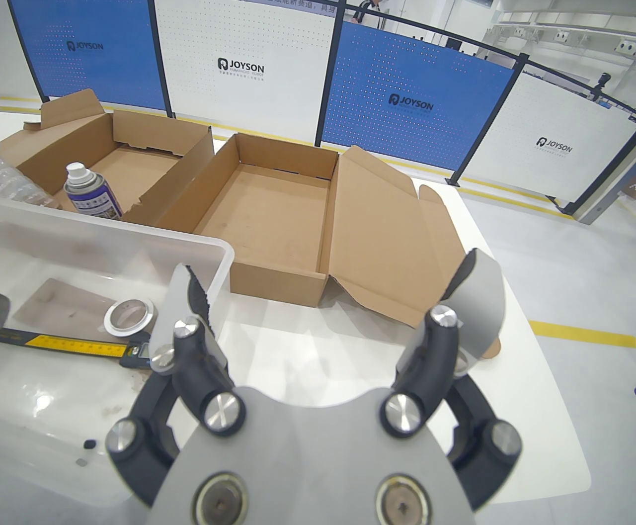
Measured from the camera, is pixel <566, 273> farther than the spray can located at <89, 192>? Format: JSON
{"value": true}
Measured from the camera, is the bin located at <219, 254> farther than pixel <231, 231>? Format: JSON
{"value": false}
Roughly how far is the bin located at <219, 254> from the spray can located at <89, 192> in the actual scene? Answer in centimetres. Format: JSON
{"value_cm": 18.0}
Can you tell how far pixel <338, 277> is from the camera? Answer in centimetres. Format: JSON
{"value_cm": 26.9}
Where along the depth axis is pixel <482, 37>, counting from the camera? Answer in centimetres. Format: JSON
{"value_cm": 225.3}
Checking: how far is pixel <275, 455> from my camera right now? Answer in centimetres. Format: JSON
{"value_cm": 5.2}
